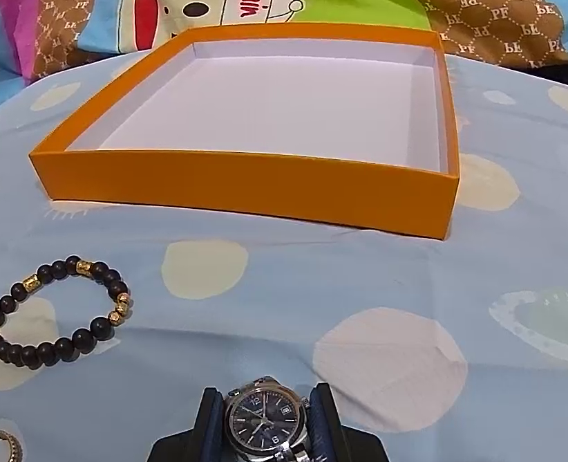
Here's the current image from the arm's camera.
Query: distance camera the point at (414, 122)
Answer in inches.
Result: The depth is 9.5 in.
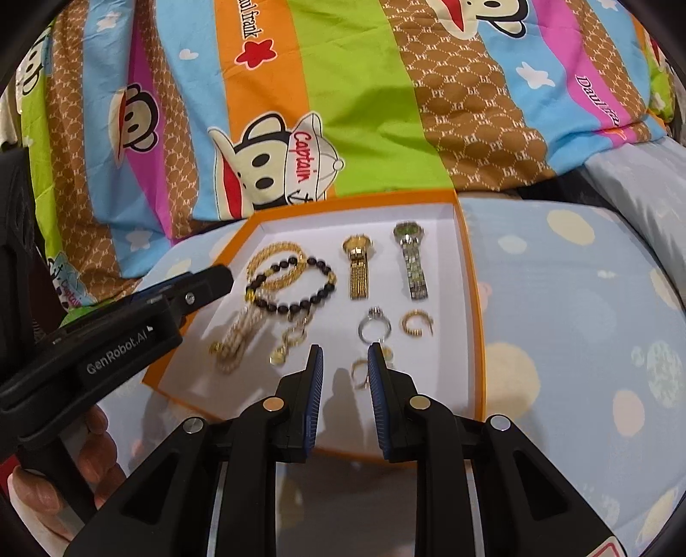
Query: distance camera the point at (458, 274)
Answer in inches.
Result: The depth is 6.9 in.
